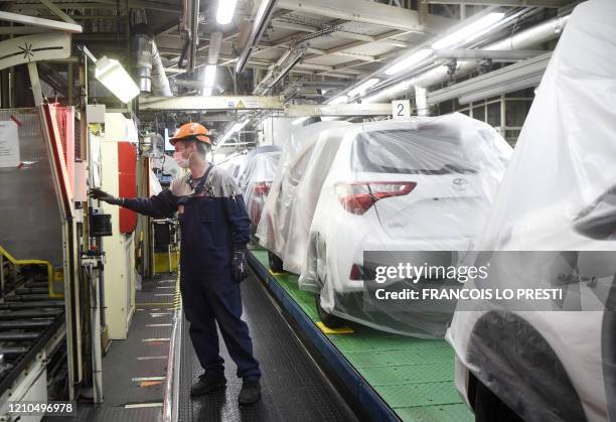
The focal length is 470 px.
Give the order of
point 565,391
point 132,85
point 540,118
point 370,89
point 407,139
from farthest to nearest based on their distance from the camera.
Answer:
point 370,89, point 132,85, point 407,139, point 540,118, point 565,391

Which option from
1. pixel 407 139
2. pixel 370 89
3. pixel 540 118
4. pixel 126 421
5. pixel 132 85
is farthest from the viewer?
pixel 370 89

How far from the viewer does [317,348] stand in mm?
4062

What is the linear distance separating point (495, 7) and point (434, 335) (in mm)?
3825

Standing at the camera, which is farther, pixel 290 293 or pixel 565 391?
pixel 290 293

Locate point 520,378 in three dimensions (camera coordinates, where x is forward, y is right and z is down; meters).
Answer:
(1.43, 0.65, 0.51)

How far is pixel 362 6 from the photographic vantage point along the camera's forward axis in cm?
559

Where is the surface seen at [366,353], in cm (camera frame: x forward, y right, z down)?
(328, 41, 99)

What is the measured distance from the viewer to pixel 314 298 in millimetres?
4762

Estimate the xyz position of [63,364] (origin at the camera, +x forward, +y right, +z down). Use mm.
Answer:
(3746, -1948, 1221)

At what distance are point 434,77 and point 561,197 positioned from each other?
23.5ft

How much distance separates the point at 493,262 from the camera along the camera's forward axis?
163 centimetres

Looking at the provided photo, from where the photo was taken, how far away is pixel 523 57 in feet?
20.4

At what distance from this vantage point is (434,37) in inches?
238

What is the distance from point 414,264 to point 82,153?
2.32 metres

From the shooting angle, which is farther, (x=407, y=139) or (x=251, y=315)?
(x=251, y=315)

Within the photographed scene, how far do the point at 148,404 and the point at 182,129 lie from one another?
1877 mm

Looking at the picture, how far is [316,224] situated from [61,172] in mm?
1800

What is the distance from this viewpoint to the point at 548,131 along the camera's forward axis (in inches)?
63.2

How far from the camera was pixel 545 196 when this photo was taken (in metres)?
1.50

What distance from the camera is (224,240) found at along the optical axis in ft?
10.3

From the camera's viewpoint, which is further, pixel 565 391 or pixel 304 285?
pixel 304 285

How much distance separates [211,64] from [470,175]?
4966 millimetres
